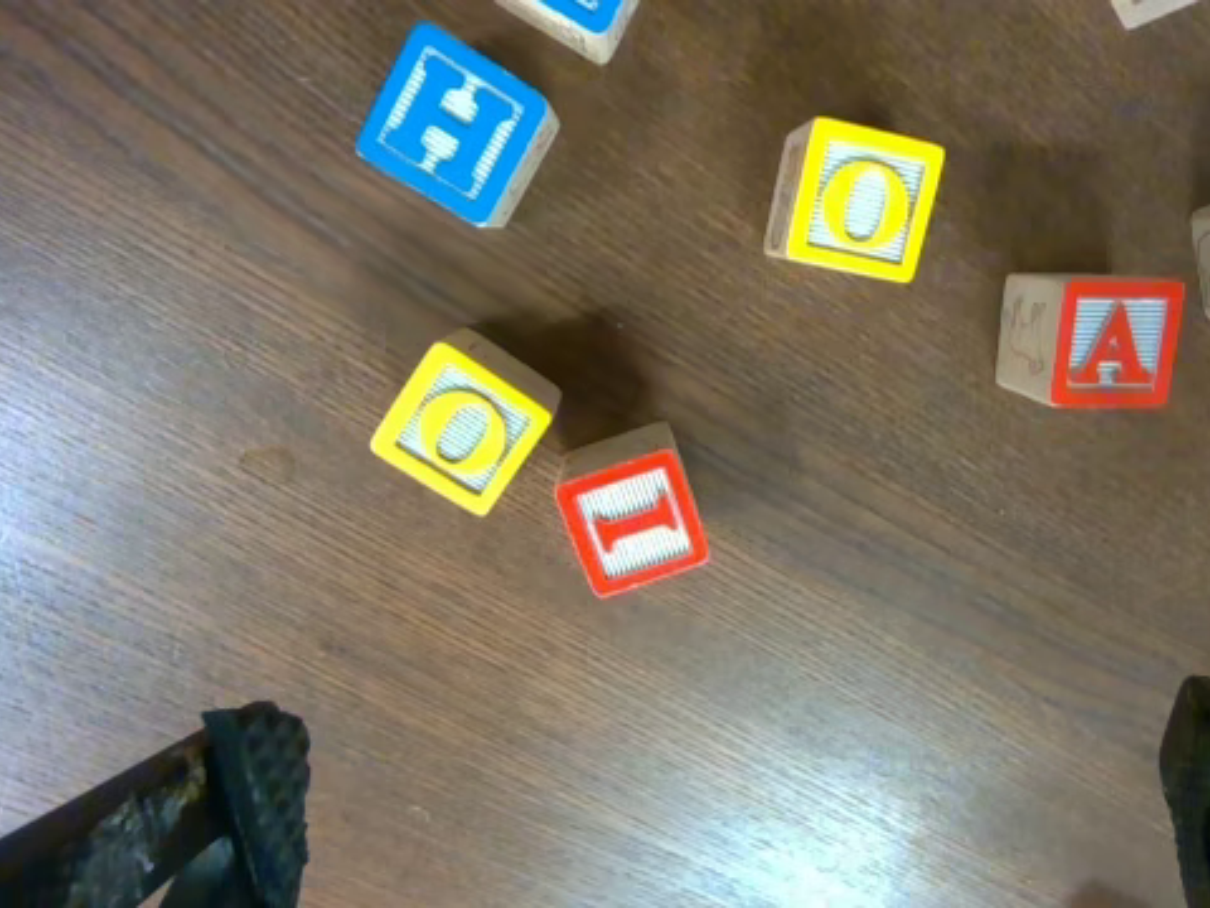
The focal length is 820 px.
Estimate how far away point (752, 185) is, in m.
0.204
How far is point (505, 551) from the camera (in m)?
0.222
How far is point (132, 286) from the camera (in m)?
0.196
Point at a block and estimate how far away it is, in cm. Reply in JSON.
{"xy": [855, 180], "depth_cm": 17.7}
